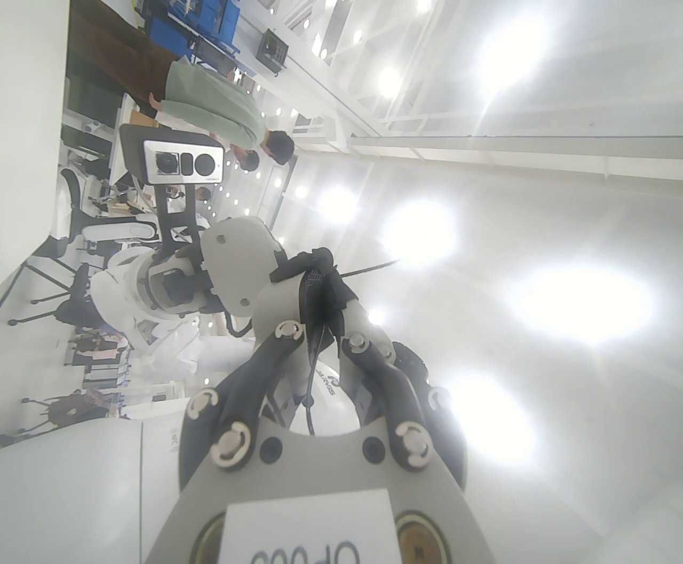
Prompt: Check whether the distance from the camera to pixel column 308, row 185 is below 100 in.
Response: No

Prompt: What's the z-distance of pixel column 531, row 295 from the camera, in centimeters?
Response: Looks like 299.4 cm.

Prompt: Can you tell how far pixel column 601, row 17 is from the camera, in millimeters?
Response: 2484 mm, roughly.

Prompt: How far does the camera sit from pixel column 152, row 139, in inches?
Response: About 6.4 in.

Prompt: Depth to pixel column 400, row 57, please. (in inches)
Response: Pixel column 400, row 57 sits about 164.0 in away.

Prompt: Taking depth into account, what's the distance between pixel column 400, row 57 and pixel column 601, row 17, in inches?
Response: That's roughly 102.0 in.

